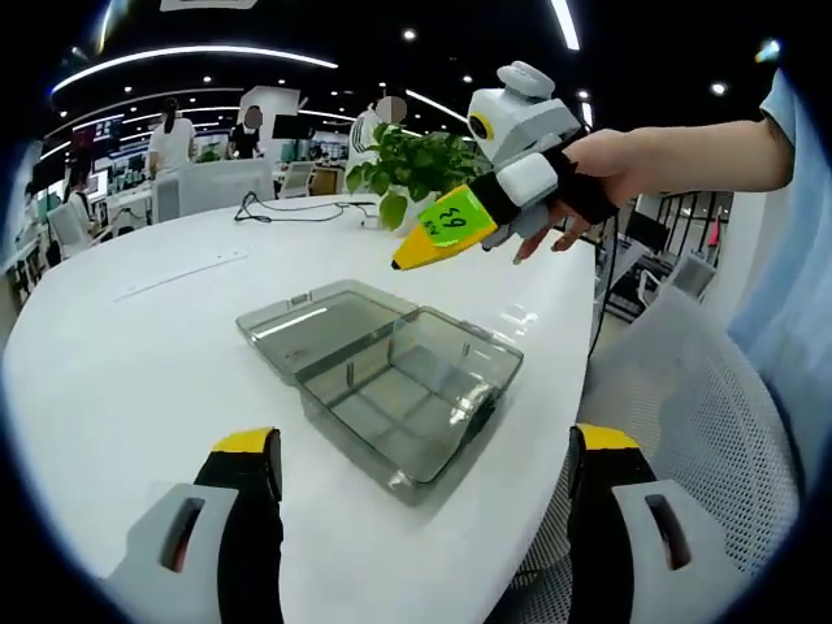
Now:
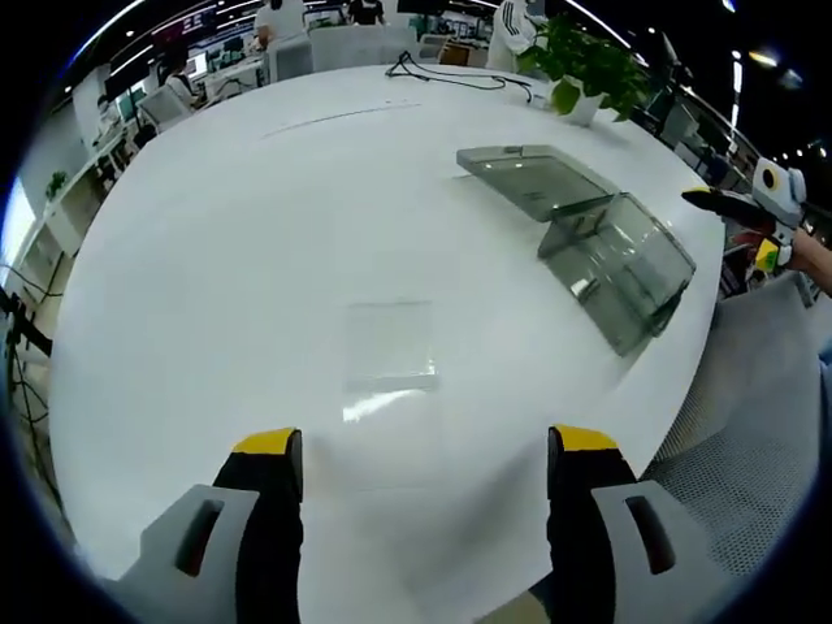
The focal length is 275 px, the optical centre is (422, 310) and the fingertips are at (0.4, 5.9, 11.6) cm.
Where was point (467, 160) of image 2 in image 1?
[243, 328]
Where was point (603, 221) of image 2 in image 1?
[397, 350]
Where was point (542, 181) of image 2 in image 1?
[319, 330]
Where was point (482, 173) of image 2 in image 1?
[253, 340]
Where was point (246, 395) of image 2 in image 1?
out of view
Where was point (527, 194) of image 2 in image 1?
[289, 355]
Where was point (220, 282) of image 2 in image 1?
out of view
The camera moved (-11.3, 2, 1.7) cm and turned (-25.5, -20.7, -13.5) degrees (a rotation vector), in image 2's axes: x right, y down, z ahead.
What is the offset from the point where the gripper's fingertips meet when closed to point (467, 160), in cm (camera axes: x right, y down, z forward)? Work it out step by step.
In image 1: (243, 328)
Lens distortion: too large to triangulate
Depth by eye: about 22.5 cm
Right of the camera: about 4.1 cm
Down from the camera: about -13.9 cm
From the fingertips = (right, down, depth) - fingertips = (4.1, -13.9, 22.5) - (0.4, 5.9, 11.6) = (3.7, -19.8, 10.9) cm
Would closing now pinch that exact spot? no
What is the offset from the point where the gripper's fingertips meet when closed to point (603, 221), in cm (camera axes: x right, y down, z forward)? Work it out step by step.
In image 1: (397, 350)
Lens distortion: too large to triangulate
Depth by eye: about 23.3 cm
Right of the camera: about 19.1 cm
Down from the camera: about -9.4 cm
From the fingertips = (right, down, depth) - fingertips = (19.1, -9.4, 23.3) - (0.4, 5.9, 11.6) = (18.7, -15.3, 11.7) cm
Would closing now pinch that exact spot? no
